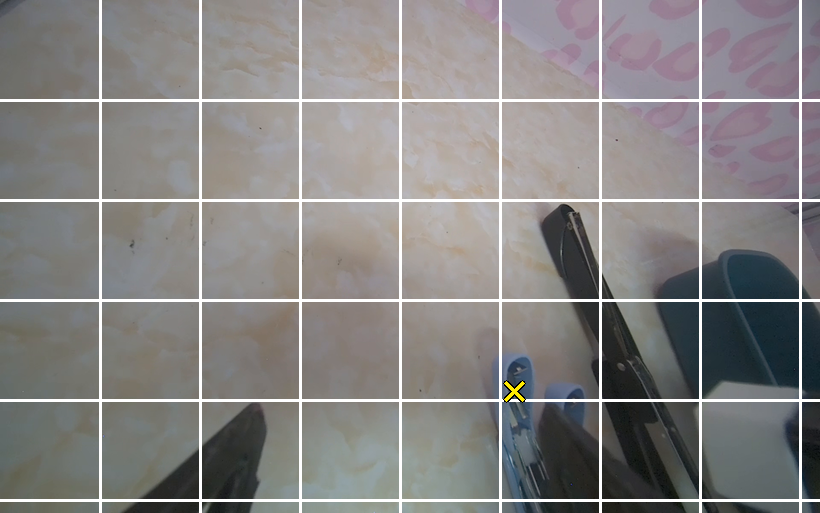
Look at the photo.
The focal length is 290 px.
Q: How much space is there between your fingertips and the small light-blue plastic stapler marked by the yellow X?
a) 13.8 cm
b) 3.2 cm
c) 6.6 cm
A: a
